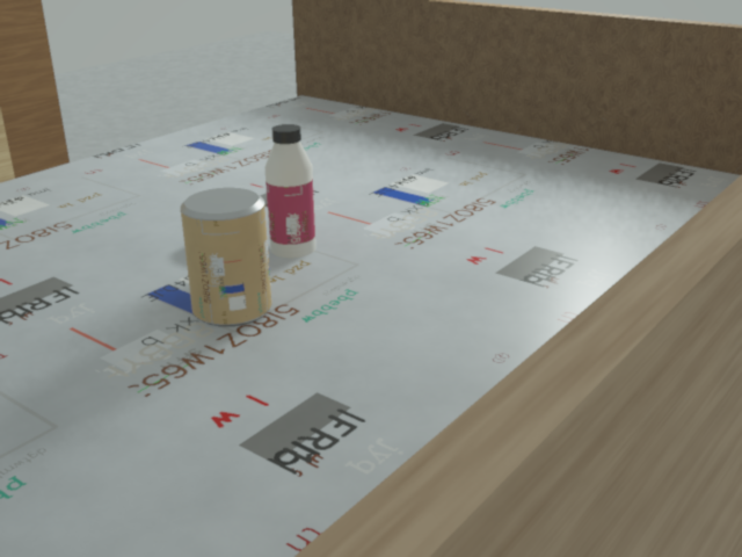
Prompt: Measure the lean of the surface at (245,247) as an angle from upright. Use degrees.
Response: 0

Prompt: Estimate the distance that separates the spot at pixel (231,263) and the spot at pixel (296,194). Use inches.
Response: 6.4

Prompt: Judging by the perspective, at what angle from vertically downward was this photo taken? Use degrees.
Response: 64

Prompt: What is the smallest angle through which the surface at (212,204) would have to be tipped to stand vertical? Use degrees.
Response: 90

